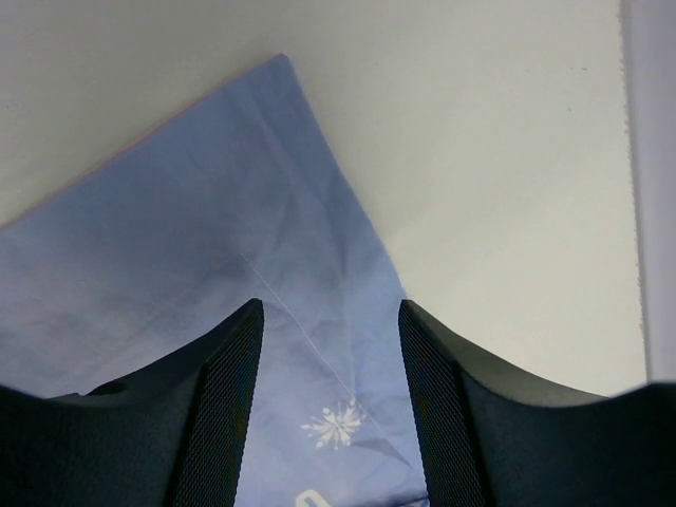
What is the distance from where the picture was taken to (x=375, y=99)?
15.3cm

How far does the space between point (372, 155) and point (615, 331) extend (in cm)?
26.9

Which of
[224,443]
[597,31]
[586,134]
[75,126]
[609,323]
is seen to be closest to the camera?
[224,443]

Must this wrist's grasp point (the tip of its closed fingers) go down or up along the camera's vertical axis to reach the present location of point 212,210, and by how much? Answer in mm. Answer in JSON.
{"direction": "up", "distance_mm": 34}

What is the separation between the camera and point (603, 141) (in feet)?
0.720

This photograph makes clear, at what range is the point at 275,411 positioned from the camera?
0.190m

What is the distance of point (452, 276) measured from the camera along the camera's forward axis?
207 millimetres

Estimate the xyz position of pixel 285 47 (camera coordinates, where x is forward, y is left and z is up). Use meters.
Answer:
(0.133, 0.017, 0.067)

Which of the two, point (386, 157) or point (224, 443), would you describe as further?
point (386, 157)

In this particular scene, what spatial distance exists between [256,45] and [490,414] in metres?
0.121

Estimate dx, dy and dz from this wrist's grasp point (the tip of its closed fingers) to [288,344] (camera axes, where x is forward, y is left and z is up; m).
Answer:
(0.029, 0.018, -0.020)

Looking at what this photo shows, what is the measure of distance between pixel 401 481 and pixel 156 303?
0.199 metres

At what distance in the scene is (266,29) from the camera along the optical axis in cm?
12.8

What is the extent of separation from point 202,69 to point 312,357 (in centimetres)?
12.3

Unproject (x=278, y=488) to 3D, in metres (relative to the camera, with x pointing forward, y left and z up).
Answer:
(0.213, 0.031, -0.120)

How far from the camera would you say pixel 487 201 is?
19.8 centimetres

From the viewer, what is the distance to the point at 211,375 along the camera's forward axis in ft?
0.282

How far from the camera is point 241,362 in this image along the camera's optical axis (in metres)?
0.112

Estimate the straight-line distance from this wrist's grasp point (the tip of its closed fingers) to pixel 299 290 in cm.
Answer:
2.4

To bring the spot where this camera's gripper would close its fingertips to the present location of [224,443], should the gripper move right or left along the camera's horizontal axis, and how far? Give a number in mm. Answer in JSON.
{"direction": "left", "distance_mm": 23}

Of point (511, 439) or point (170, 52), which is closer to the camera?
point (511, 439)

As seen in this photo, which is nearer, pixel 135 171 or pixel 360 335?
pixel 135 171

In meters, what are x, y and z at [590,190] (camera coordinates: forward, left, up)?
(0.231, -0.142, 0.037)

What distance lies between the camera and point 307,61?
0.137m

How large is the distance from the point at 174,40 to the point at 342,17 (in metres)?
0.054

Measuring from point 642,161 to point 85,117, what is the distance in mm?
280

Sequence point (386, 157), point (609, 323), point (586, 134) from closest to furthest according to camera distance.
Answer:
point (386, 157)
point (586, 134)
point (609, 323)
